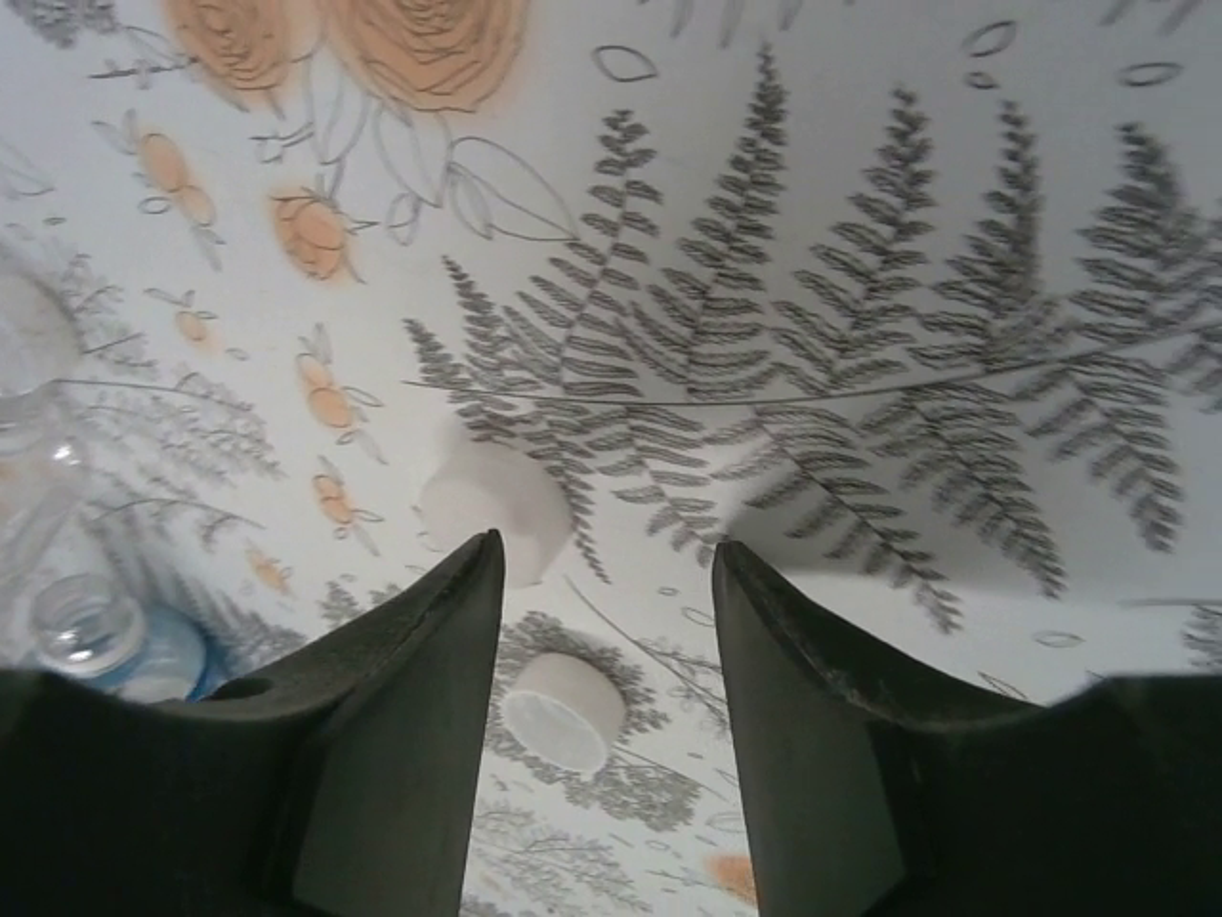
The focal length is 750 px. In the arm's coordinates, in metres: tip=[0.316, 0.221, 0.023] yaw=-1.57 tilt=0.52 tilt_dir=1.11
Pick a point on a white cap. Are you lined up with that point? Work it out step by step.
White cap: pixel (562, 707)
Spot straight below the gripper: (628, 521)
Error right in the image ≈ -0.011 m
Error up in the image ≈ -0.054 m
Image right, in the arm's axes = (cos(yaw), sin(yaw)) = (cos(-1.57), sin(-1.57)) = (0.001, -1.000)
Image up, in the arm's axes = (-sin(yaw), cos(yaw)) = (1.000, 0.001)
Move = error right × image right + error up × image up = -0.011 × (0.001, -1.000) + (-0.054) × (1.000, 0.001) = (-0.054, 0.011) m
New position = tip + move = (0.316, 0.221) + (-0.054, 0.011) = (0.262, 0.232) m
Distance to move = √((-0.054)² + 0.011²) = 0.055 m
Lined up (within 0.02 m)? 0.055 ≥ 0.02, so no
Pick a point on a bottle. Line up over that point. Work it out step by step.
Bottle: pixel (128, 650)
Spot straight below the gripper: (628, 521)
Error right in the image ≈ -0.177 m
Error up in the image ≈ -0.106 m
Image right, in the arm's axes = (cos(yaw), sin(yaw)) = (cos(-1.57), sin(-1.57)) = (0.001, -1.000)
Image up, in the arm's axes = (-sin(yaw), cos(yaw)) = (1.000, 0.001)
Move = error right × image right + error up × image up = -0.177 × (0.001, -1.000) + (-0.106) × (1.000, 0.001) = (-0.106, 0.177) m
New position = tip + move = (0.316, 0.221) + (-0.106, 0.177) = (0.210, 0.398) m
Distance to move = √((-0.106)² + 0.177²) = 0.206 m
Already lined up (within 0.02 m)? 0.206 ≥ 0.02, so no
